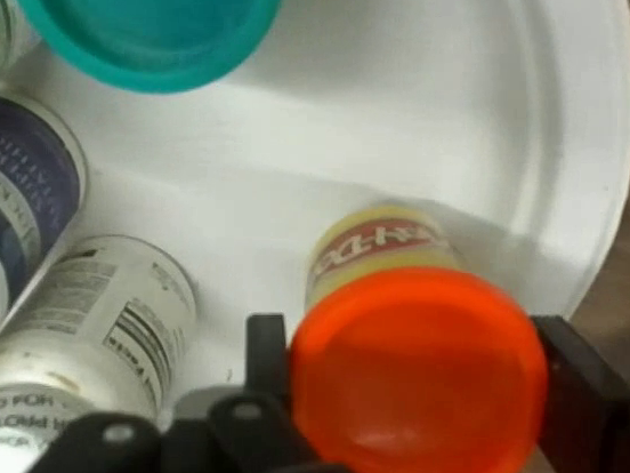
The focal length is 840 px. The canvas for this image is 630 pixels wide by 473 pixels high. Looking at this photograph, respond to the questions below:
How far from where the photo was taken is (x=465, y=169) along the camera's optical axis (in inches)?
8.39

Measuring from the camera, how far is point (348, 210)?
225mm

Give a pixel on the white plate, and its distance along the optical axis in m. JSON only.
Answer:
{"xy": [435, 62], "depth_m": 0.201}

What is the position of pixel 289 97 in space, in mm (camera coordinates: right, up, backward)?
(-7, 35, -211)

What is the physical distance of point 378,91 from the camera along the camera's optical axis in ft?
0.68

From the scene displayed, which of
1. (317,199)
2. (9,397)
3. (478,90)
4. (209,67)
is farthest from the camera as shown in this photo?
(317,199)

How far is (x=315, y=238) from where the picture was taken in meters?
0.23

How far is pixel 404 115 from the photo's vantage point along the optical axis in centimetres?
20.9

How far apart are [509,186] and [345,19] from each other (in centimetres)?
5.7

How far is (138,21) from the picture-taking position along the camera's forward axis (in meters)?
0.15

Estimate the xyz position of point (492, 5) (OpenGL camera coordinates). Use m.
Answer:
(0.038, 0.050, -0.187)

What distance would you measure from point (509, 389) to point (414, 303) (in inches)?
0.95

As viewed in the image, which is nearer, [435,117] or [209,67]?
[209,67]

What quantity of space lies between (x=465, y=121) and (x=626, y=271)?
6.0cm

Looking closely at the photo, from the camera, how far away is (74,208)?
0.722 ft

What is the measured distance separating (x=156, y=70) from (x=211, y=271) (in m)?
0.10

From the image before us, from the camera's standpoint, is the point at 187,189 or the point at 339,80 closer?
the point at 339,80

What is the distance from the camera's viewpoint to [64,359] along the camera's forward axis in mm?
186
